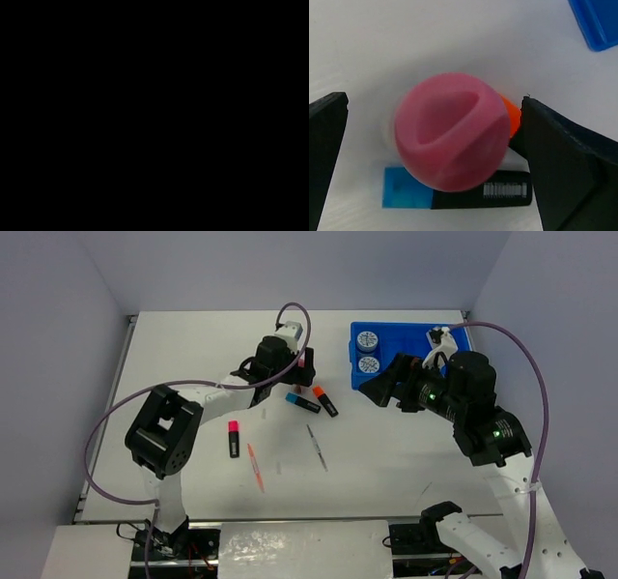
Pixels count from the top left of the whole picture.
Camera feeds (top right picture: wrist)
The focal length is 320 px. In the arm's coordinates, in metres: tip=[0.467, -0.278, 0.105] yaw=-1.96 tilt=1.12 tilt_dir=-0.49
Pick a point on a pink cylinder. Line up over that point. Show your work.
Pink cylinder: at (449, 143)
Spot straight below the gripper: (431, 104)
Offset right in the picture ~ -0.002 m
Offset up in the picture ~ -0.017 m
Picture right, in the arm's axes = (cos(yaw), sin(yaw)) = (cos(-1.96), sin(-1.96)) = (-0.379, -0.925)
Picture up, in the arm's axes = (-sin(yaw), cos(yaw)) = (0.925, -0.379)
Move = offset right * picture right + offset up * picture up = -0.002 * (-0.379, -0.925) + (-0.017) * (0.925, -0.379) = (-0.015, 0.008) m
Goal = tip + move = (0.467, -0.278) + (-0.015, 0.008) = (0.452, -0.270) m
Distance to move = sqrt((-0.015)**2 + 0.008**2) = 0.017 m
Lined up before the move (within 0.02 m)? 0.017 < 0.02, so yes
